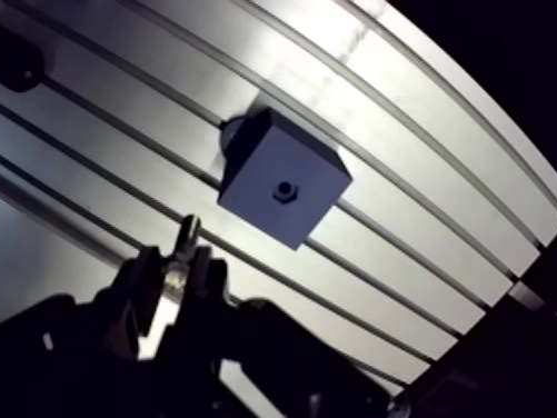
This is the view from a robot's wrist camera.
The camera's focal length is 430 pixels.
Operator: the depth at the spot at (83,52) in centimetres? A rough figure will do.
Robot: 33 cm
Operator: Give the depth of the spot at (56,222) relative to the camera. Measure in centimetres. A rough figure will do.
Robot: 39 cm
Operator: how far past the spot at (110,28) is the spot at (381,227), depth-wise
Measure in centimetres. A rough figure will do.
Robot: 10 cm
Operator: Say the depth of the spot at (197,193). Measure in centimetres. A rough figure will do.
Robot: 39 cm
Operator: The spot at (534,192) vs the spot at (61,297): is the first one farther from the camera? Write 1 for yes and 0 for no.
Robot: 1
